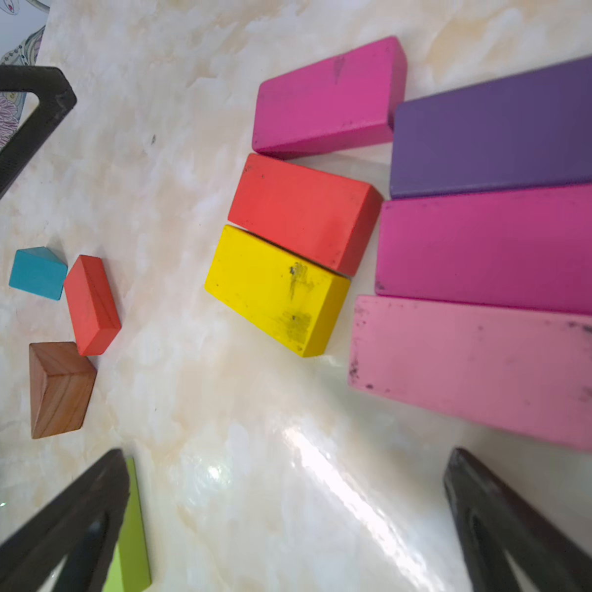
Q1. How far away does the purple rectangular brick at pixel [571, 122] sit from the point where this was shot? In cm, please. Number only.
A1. 8.0

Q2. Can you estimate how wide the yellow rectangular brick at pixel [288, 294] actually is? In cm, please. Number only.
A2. 3.0

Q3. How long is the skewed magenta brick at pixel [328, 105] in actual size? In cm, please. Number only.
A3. 6.1

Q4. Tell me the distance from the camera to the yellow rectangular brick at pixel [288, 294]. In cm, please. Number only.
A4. 12.4

